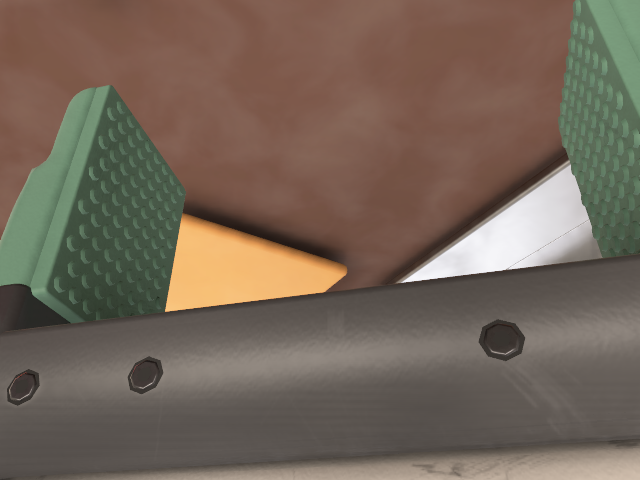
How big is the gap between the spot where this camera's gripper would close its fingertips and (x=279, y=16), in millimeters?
153

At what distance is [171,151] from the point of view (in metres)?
0.333

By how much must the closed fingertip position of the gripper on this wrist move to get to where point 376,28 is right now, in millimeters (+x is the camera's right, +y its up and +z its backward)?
(21, 69, -138)

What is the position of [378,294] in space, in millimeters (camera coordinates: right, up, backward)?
(7, -7, -69)

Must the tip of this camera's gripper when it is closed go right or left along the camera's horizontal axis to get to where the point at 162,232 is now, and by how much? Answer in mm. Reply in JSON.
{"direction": "left", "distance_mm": 43}

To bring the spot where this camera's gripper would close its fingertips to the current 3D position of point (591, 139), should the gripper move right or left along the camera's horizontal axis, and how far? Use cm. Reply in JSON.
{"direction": "right", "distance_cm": 4.6}

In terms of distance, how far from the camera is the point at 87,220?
107mm

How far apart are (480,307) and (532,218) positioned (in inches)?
12.99

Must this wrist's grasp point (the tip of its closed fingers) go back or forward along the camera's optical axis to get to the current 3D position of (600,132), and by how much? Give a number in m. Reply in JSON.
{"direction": "back", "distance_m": 0.028}

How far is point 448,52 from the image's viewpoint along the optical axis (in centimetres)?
27.7

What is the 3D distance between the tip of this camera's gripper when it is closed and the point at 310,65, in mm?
166

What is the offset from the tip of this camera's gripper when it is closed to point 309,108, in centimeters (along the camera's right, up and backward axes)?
(-1.1, 4.1, -17.9)

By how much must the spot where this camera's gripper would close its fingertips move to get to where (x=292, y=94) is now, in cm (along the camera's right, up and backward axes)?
(-2.0, 4.7, -17.0)

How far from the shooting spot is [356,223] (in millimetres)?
394

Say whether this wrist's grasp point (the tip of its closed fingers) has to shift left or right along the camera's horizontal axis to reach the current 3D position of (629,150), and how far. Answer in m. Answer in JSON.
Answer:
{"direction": "right", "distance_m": 0.043}

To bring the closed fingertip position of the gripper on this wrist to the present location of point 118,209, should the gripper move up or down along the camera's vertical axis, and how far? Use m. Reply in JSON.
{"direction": "down", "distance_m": 0.024}

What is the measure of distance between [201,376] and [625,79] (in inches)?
3.03

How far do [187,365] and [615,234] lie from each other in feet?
0.258

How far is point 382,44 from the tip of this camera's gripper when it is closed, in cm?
16.1

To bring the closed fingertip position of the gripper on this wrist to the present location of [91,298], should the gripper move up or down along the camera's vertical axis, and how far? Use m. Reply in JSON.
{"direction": "down", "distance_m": 0.041}
